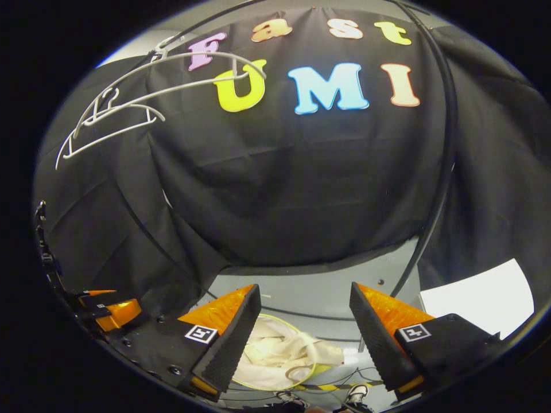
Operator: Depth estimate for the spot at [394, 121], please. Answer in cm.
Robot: 63.5 cm
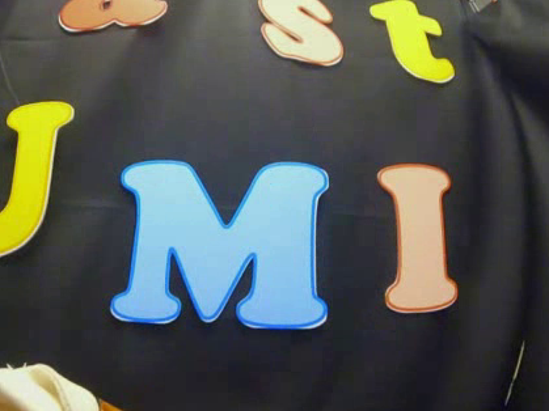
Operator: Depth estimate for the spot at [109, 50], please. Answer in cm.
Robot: 69.0 cm
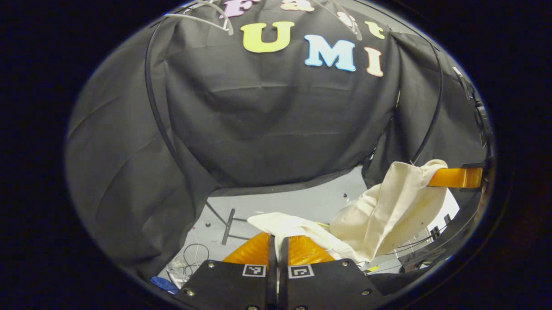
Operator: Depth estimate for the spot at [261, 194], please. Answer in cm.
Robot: 128.5 cm
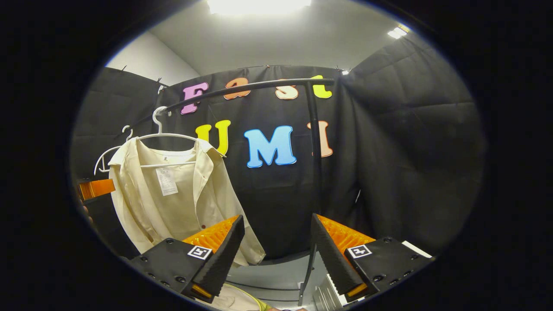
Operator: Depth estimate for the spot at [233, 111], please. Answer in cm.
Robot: 92.4 cm
